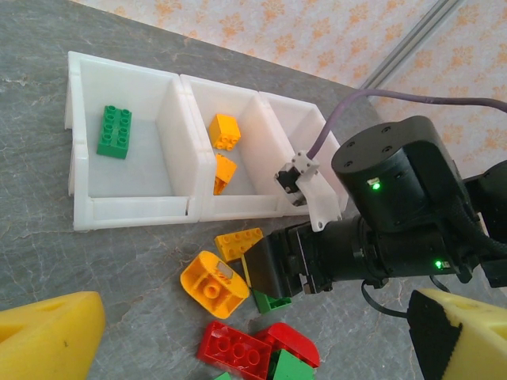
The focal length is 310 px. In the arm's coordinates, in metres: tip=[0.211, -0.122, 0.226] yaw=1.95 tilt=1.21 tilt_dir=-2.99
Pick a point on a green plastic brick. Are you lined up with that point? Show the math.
Green plastic brick: at (115, 132)
Spot straight below the gripper: below the image
Gap right in the image ≈ -0.071 m
Gap up in the image ≈ 0.251 m
Image right, in the arm's axes = (cos(yaw), sin(yaw)) = (cos(1.95), sin(1.95)) = (-0.370, 0.929)
Image up, in the arm's axes = (-sin(yaw), cos(yaw)) = (-0.929, -0.370)
Move = gap right * image right + gap up * image up = -0.071 * (-0.370, 0.929) + 0.251 * (-0.929, -0.370) = (-0.207, -0.159) m
New position = tip + move = (0.211, -0.122) + (-0.207, -0.159) = (0.004, -0.281) m
Length of the move = sqrt((-0.207)^2 + (-0.159)^2) = 0.261 m
Lined up (within 0.02 m)? 0.261 >= 0.02, so no
